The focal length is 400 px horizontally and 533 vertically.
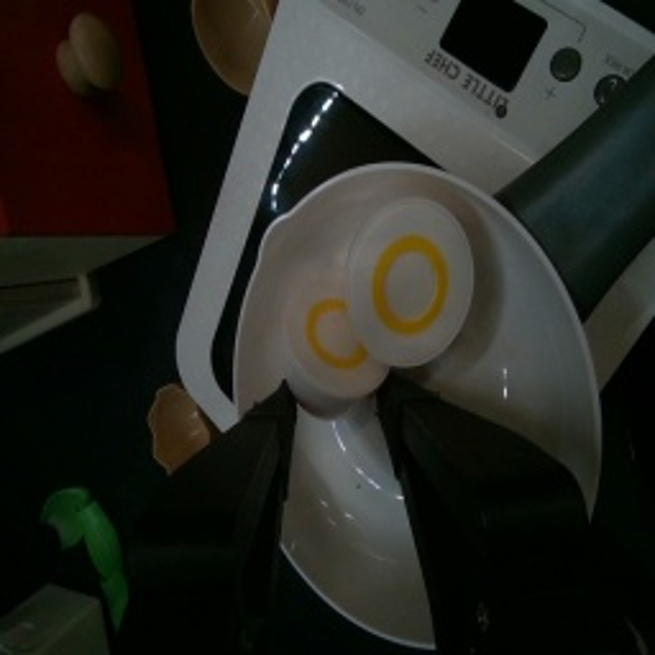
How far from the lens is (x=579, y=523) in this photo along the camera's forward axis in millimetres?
71

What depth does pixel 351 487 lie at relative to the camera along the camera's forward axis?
0.538 feet

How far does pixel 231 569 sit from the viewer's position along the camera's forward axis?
69mm

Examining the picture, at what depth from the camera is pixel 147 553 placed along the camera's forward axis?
0.069 metres

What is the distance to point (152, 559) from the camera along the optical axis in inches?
2.72

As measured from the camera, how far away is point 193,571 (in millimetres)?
69

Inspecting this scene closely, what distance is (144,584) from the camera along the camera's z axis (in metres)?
0.069
